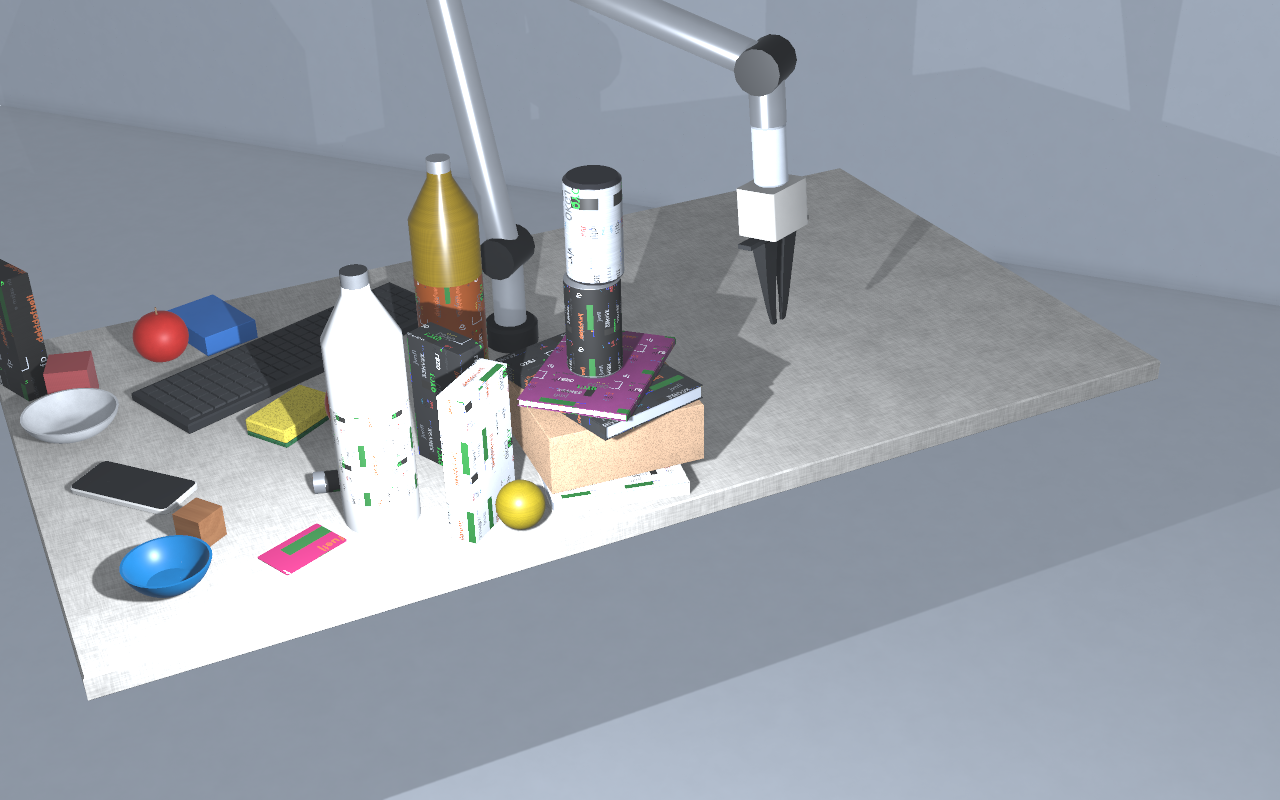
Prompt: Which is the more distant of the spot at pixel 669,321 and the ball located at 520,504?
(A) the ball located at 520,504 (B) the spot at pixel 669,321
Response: B

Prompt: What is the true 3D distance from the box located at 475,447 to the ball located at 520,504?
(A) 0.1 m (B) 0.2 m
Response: A

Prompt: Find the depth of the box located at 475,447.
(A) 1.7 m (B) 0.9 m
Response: A

